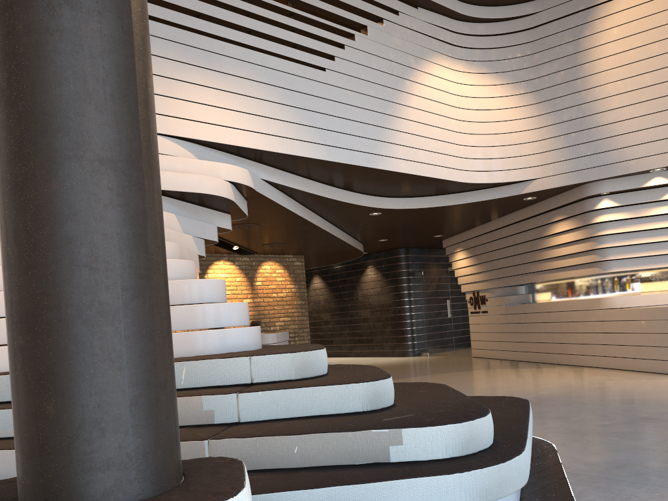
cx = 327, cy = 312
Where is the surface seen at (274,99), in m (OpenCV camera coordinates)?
(-0.55, -2.26, 6.09)

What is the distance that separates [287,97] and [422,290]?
8.62m

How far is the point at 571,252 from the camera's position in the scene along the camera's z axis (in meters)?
9.01

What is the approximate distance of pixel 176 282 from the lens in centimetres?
397

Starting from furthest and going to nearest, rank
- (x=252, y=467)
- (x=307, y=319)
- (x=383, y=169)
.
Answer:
(x=307, y=319) → (x=383, y=169) → (x=252, y=467)

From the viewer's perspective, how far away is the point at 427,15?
25.9 ft

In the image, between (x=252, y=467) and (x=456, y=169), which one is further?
(x=456, y=169)

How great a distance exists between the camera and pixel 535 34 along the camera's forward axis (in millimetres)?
8285

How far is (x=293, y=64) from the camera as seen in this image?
6294mm

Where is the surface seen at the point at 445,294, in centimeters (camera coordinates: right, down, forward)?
(279, -43, 1360)

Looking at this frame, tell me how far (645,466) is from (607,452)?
39cm

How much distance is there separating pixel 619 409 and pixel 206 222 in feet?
14.7

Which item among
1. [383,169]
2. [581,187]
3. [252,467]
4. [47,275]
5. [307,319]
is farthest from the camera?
[307,319]

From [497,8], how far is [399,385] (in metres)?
6.61

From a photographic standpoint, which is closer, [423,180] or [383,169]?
[383,169]

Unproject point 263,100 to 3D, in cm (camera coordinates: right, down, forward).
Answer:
(-66, -221, 600)

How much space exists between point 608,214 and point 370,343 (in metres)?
7.77

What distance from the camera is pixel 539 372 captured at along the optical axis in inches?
354

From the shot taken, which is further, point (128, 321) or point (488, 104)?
point (488, 104)

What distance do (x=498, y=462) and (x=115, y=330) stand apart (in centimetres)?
196

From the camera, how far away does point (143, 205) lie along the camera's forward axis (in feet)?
4.45

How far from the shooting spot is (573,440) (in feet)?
14.6

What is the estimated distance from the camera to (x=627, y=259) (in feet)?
27.6
